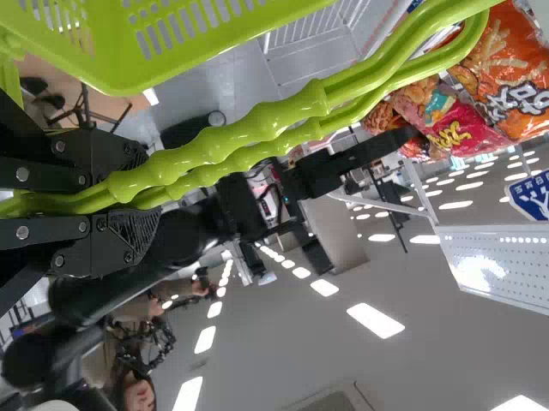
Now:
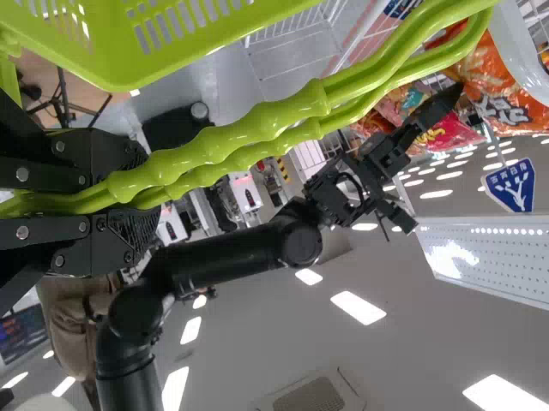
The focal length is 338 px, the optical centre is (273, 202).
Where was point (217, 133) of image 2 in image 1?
moved
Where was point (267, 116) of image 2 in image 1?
moved
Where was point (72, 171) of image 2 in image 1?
on the gripper
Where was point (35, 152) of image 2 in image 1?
on the gripper
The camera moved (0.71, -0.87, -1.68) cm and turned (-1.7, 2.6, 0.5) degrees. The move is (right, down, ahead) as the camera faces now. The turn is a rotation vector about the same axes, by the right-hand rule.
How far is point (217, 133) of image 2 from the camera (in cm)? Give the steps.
Match in image 1: it moved, so can't triangulate
Depth by eye ≈ 13.4 cm
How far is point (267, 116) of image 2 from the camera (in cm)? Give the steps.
Match in image 1: it moved, so can't triangulate
Depth by eye ≈ 13.3 cm
